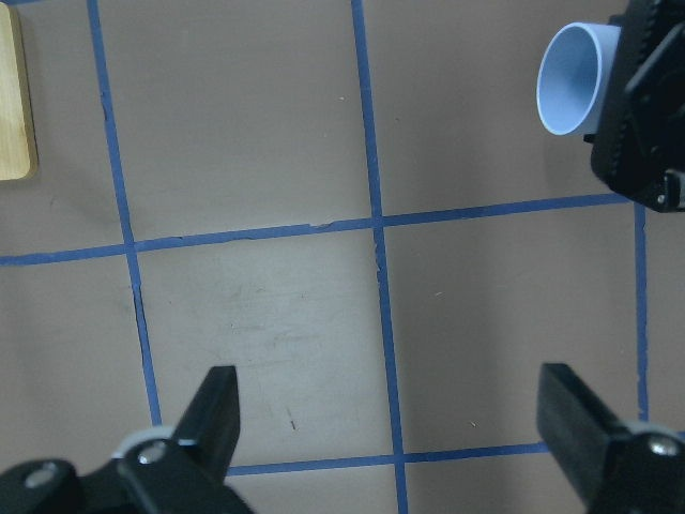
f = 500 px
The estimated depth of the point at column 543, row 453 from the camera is 49.0 centimetres.
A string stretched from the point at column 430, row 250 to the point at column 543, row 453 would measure 23.1 centimetres.
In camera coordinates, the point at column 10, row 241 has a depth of 48.3 centimetres.
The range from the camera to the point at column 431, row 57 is 44.5 centimetres.
